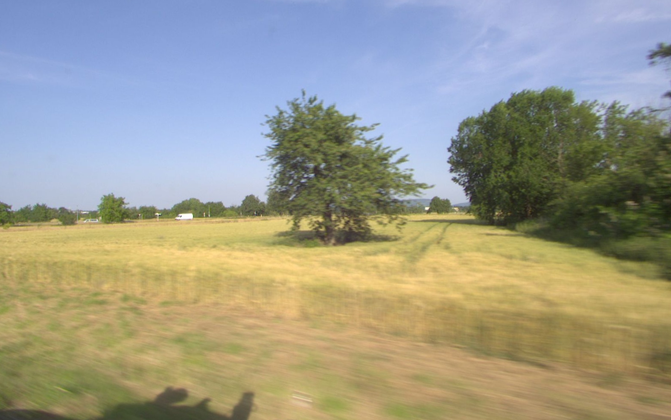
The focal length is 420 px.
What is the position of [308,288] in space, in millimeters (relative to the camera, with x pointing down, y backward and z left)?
(1293, -7138, 461)

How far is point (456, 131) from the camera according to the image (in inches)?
2046

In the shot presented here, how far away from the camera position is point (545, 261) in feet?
40.8

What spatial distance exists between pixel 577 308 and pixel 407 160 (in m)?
19.9

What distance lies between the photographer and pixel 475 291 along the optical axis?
7.25 metres

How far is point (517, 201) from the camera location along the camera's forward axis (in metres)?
48.5

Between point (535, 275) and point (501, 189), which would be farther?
point (501, 189)

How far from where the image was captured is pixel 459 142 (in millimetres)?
55399

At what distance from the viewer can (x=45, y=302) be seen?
291 inches

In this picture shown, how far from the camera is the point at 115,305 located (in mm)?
7731

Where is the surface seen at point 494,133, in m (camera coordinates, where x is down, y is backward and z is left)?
(-8.44, -49.99, -18.37)

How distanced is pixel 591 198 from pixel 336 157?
48.3ft

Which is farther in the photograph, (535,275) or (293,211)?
(293,211)

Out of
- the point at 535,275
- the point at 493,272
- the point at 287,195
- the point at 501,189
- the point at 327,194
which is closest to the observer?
the point at 535,275

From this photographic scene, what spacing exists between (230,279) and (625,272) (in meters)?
10.2

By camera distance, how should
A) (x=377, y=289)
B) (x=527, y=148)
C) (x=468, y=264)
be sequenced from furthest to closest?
(x=527, y=148)
(x=468, y=264)
(x=377, y=289)

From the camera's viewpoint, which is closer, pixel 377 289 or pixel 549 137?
pixel 377 289

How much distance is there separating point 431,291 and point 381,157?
19.0m

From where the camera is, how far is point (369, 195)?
22148 mm

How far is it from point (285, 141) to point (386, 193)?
6.70m

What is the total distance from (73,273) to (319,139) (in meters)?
13.8

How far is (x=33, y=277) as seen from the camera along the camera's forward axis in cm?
1136

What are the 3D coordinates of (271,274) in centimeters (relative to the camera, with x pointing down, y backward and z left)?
(119, -788, 123)
